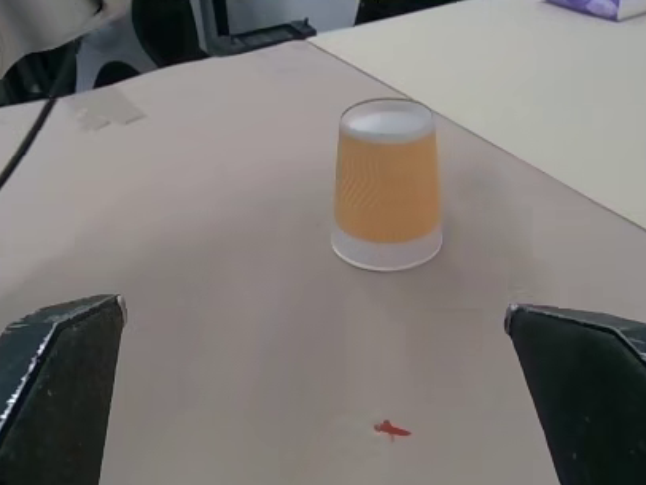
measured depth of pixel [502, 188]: 447 mm
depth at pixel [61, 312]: 78 mm
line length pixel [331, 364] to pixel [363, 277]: 75 mm
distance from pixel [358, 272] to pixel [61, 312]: 305 mm
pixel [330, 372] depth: 311 mm
